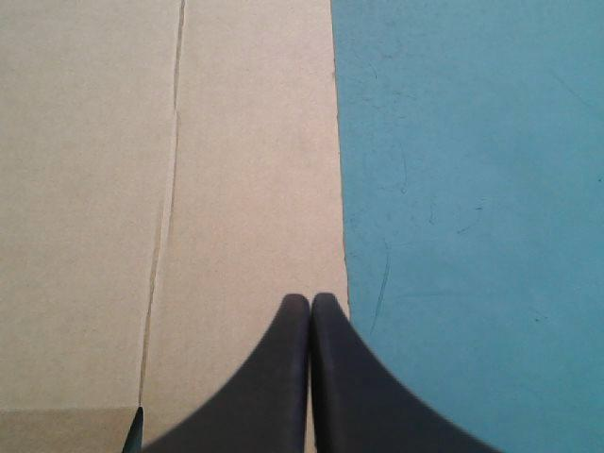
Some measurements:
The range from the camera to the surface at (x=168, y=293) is 244 mm.
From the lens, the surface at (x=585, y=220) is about 259 mm away.
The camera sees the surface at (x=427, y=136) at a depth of 281 mm.
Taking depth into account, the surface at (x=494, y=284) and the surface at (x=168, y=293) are 170 mm apart.
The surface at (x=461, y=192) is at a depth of 266 mm.
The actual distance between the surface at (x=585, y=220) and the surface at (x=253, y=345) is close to 192 mm.
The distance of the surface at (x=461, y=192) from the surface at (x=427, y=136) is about 40 mm.
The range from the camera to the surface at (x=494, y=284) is 245 mm.
